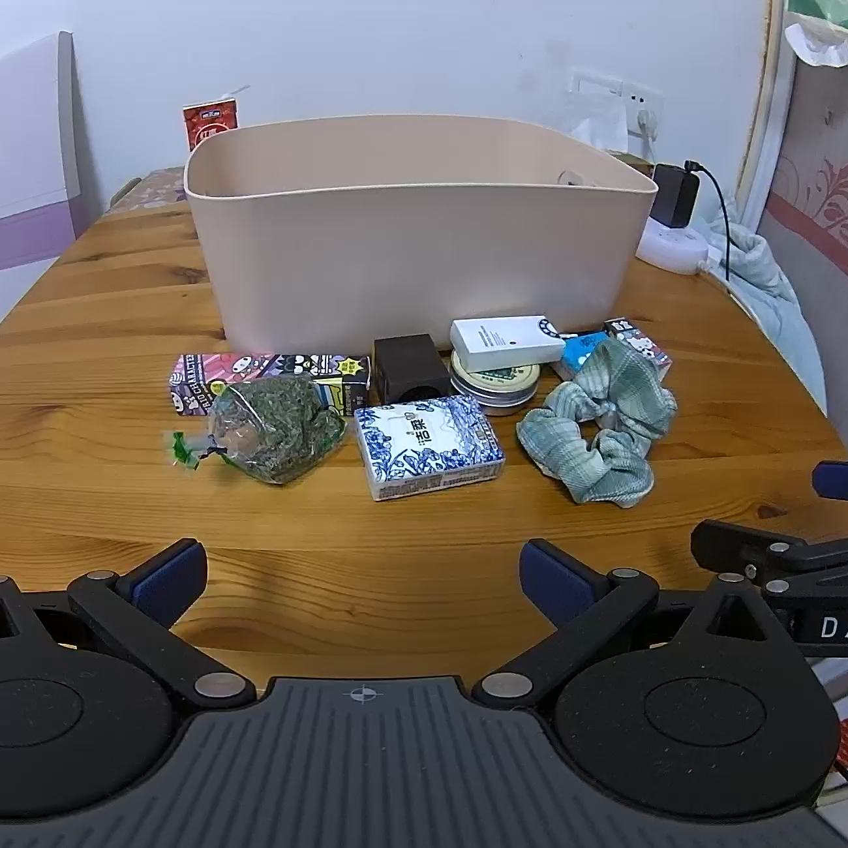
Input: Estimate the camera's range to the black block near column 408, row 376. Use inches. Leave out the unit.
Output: 10
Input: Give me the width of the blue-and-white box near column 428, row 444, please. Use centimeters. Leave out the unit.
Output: 7
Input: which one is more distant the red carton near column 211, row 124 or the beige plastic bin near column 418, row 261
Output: red carton
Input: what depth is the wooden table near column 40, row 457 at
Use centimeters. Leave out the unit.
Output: 25
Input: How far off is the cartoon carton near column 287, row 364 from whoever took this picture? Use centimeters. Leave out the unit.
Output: 26
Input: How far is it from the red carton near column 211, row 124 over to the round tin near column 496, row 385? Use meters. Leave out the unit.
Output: 0.42
